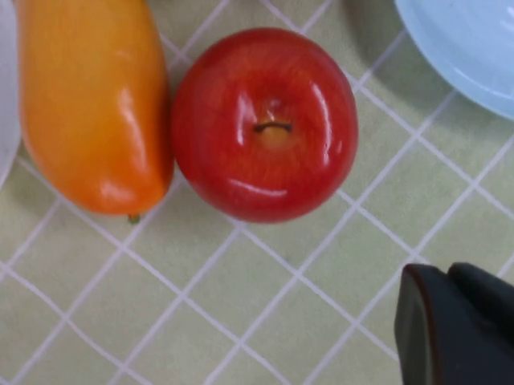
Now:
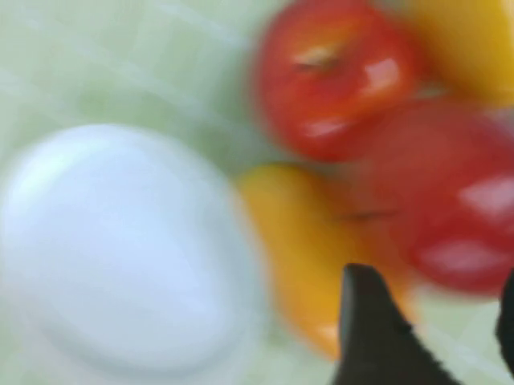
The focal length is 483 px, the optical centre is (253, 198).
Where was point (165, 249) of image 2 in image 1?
out of view
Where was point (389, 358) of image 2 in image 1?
on the gripper
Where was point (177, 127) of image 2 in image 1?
out of view
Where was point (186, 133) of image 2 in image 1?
out of view
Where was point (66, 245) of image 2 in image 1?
out of view
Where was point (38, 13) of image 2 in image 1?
out of view
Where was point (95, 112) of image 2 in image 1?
out of view
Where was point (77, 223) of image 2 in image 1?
out of view
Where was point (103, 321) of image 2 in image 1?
out of view
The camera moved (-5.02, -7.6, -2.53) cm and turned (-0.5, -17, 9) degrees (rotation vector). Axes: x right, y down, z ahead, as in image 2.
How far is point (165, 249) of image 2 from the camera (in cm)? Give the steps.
In image 1: out of view, so can't triangulate
Depth: about 31.3 cm
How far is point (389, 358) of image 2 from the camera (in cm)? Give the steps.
In image 1: it moves with the camera, so can't triangulate
Depth: about 7.0 cm
